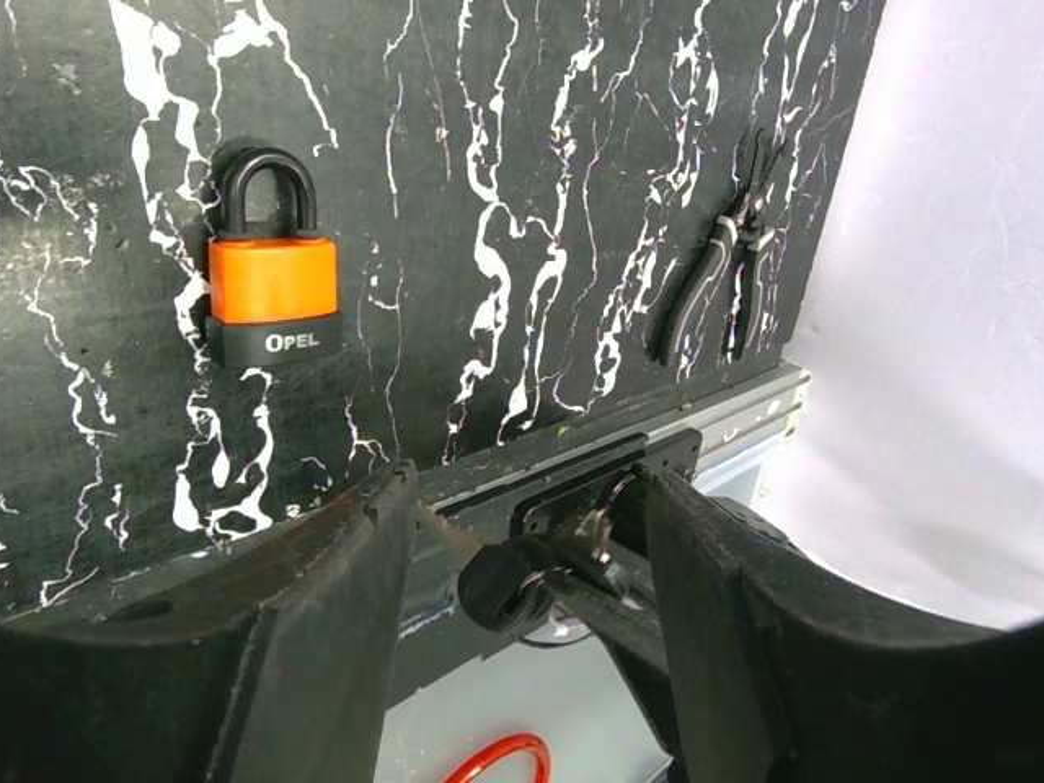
Scanning the photo from top to bottom, which of the padlock or the black shackle would you reach first? the black shackle
Which side of the frame should the arm head for if it wants to touch the padlock: right or left? left
Which vertical edge of the picture, left or right, is nearest to the black shackle? left
